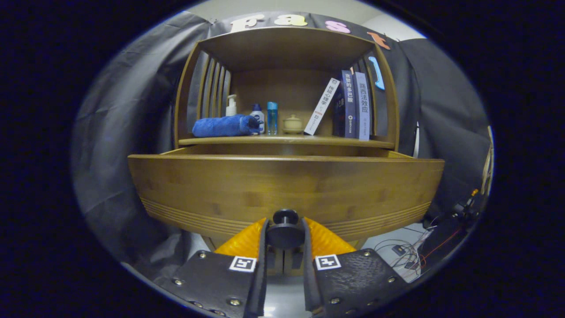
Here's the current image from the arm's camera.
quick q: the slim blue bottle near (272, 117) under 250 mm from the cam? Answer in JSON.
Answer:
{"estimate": false}
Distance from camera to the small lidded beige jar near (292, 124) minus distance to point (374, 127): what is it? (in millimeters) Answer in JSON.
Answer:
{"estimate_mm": 141}
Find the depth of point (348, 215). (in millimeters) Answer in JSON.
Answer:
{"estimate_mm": 158}
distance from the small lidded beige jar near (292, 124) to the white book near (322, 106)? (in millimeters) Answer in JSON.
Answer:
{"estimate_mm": 133}
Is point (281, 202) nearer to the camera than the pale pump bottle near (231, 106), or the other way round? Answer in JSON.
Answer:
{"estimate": "point (281, 202)"}
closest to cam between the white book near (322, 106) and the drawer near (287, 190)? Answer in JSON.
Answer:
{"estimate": "drawer"}
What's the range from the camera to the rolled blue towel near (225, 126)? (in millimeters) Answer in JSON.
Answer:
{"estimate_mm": 318}
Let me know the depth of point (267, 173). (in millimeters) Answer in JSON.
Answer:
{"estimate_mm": 144}
